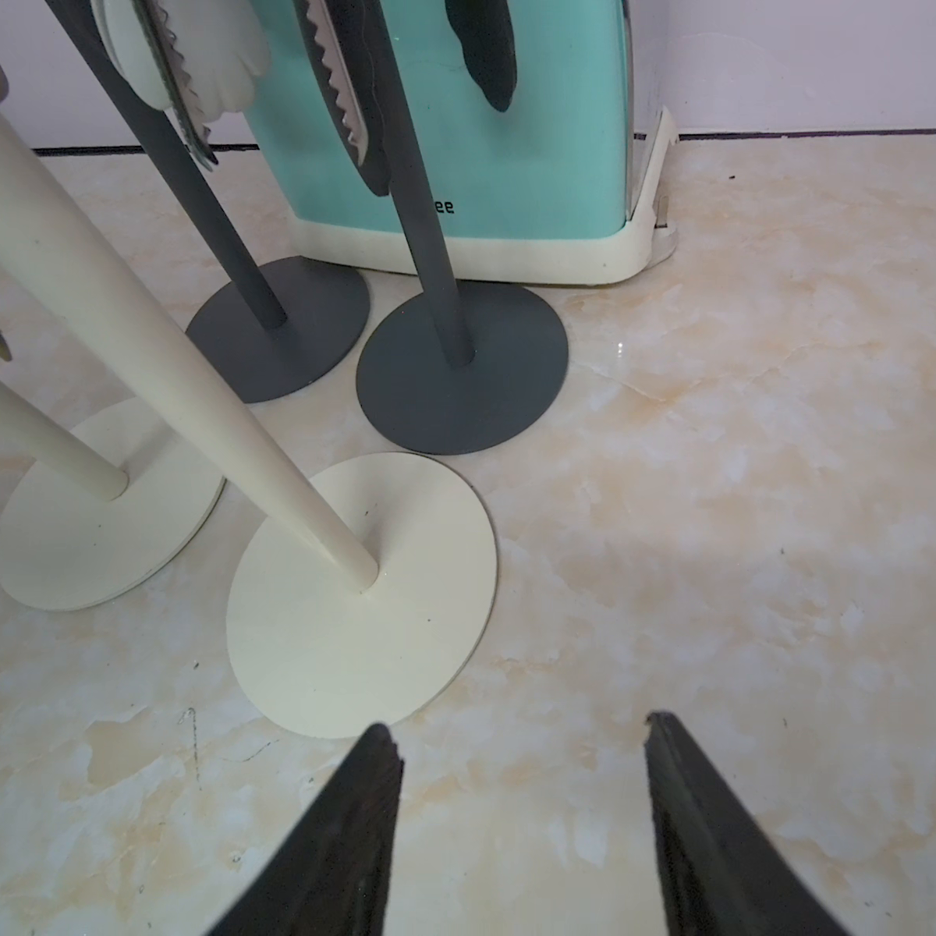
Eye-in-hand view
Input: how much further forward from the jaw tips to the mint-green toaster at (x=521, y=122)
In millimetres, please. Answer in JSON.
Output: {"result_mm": 264}
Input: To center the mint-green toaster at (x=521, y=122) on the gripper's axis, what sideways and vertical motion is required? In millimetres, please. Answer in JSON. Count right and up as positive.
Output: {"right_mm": -3, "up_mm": 109}
